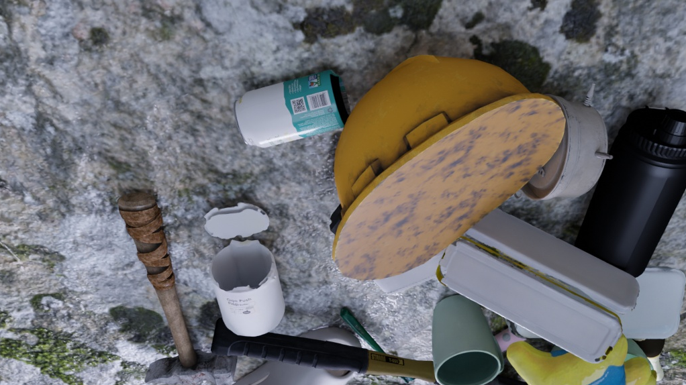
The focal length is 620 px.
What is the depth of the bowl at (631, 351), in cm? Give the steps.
Edges: (552, 356), (640, 347)
Actual size ~ 12.7 cm
Apparent size = sqrt((640 - 552)**2 + (356 - 347)**2) = 88 px
Depth = focal length * actual size / apparent size = 620 * 12.7 / 88 = 89.5 cm
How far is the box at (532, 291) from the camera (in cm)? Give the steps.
Edges: (449, 246), (621, 332)
Actual size ~ 21.1 cm
Apparent size = sqrt((621 - 449)**2 + (332 - 246)**2) = 192 px
Depth = focal length * actual size / apparent size = 620 * 21.1 / 192 = 68.1 cm
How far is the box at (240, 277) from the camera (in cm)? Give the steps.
Edges: (232, 206), (256, 335)
Actual size ~ 15.1 cm
Apparent size = sqrt((256 - 232)**2 + (335 - 206)**2) = 131 px
Depth = focal length * actual size / apparent size = 620 * 15.1 / 131 = 71.5 cm
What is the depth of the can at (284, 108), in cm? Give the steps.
Edges: (237, 124), (346, 97)
Actual size ~ 10.6 cm
Apparent size = sqrt((346 - 237)**2 + (124 - 97)**2) = 112 px
Depth = focal length * actual size / apparent size = 620 * 10.6 / 112 = 58.7 cm
